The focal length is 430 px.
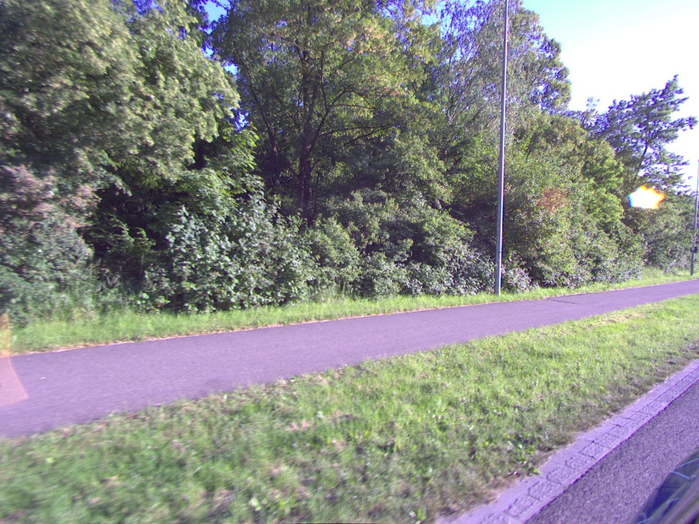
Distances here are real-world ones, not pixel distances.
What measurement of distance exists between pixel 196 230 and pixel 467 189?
1198cm

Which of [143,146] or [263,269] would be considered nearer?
[143,146]

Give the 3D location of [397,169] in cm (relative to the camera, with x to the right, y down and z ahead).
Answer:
(168, -314, 1537)

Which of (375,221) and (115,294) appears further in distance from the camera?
(375,221)

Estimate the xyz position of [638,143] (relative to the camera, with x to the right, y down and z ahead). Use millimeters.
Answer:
(25034, -9853, 38270)

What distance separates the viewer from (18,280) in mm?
7039

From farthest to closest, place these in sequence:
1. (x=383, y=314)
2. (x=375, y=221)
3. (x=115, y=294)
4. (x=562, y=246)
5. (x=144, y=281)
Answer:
(x=562, y=246)
(x=375, y=221)
(x=383, y=314)
(x=144, y=281)
(x=115, y=294)

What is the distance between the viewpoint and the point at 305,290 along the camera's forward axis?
390 inches

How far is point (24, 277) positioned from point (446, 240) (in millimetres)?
10456

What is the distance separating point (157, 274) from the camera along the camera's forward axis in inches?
322

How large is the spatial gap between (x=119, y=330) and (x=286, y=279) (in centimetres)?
398

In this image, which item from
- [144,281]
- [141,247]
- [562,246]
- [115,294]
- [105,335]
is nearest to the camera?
[105,335]

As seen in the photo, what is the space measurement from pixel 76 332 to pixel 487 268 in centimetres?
1180

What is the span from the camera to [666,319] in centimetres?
1099

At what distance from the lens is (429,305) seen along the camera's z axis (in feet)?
37.7

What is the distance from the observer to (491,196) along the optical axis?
18559 millimetres

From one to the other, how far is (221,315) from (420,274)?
6.58 m

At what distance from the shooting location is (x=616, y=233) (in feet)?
91.5

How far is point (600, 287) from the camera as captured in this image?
2002cm

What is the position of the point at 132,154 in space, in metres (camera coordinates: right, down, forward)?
(-4.15, -1.97, 8.13)

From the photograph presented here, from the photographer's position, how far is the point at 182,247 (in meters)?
8.58

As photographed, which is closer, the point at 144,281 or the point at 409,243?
the point at 144,281

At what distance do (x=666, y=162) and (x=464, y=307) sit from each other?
130 ft
